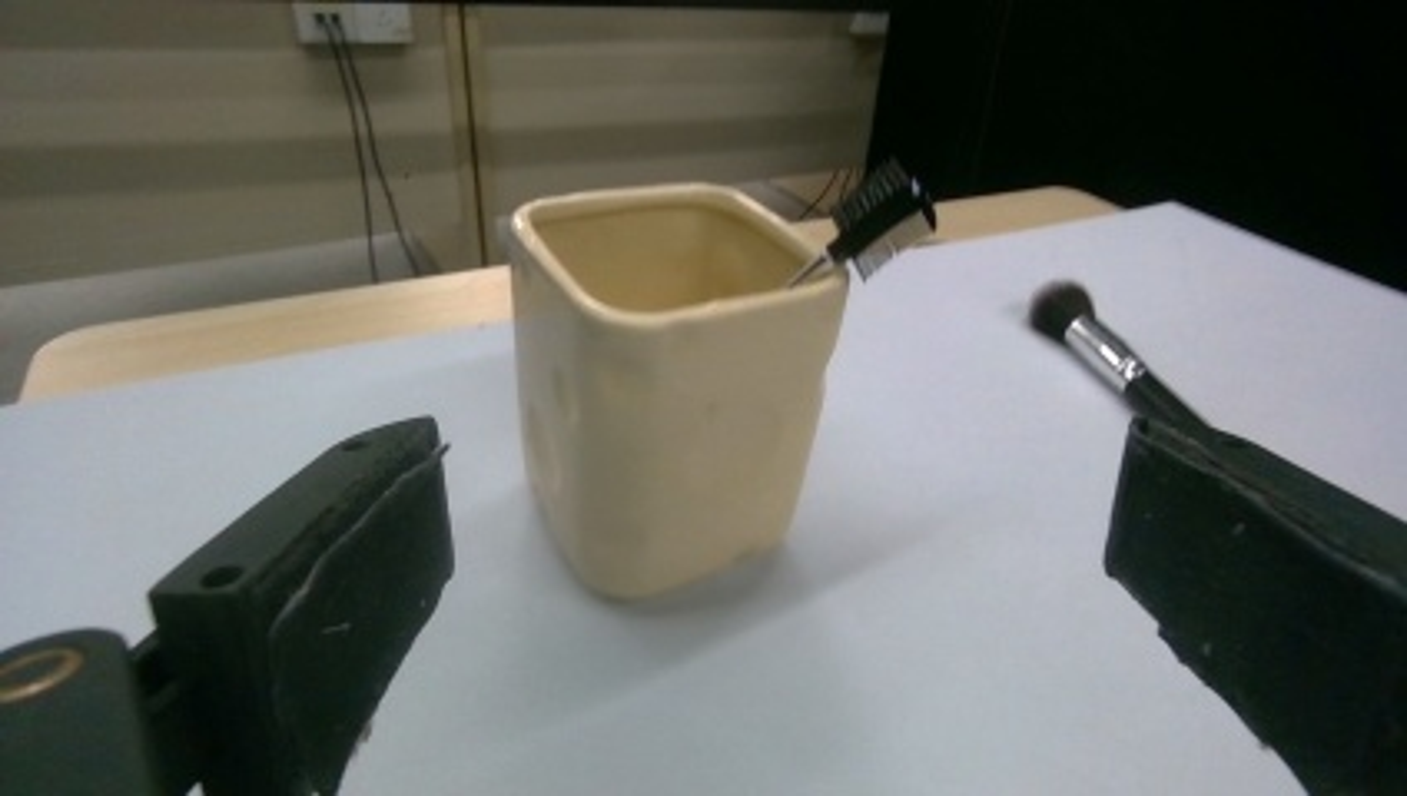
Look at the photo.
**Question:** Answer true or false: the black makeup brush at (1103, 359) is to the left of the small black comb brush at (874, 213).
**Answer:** false

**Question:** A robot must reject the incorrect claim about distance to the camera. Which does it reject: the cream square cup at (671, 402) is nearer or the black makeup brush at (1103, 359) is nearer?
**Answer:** the black makeup brush is nearer

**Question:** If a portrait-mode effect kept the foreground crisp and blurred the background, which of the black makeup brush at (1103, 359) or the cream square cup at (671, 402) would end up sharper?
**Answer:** the cream square cup

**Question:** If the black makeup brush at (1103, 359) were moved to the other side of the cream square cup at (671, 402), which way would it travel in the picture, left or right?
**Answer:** left

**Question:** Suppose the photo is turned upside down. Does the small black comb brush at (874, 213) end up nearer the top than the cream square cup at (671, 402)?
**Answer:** no

